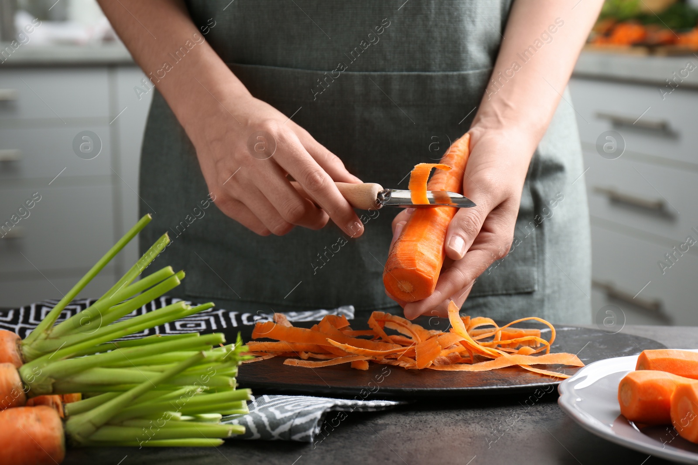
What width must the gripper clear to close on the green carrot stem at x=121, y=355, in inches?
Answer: Maybe 0.3 inches.
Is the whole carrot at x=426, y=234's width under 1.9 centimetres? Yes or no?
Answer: no
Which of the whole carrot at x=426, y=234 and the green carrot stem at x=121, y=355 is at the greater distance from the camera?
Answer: The whole carrot, by depth.
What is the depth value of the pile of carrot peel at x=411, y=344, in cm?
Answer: It's roughly 93.6 centimetres from the lens.
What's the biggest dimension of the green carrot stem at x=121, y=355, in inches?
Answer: I'd guess 5.9 inches.
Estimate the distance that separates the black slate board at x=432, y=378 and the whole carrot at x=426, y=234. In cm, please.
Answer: Around 15.2 centimetres, point to point.
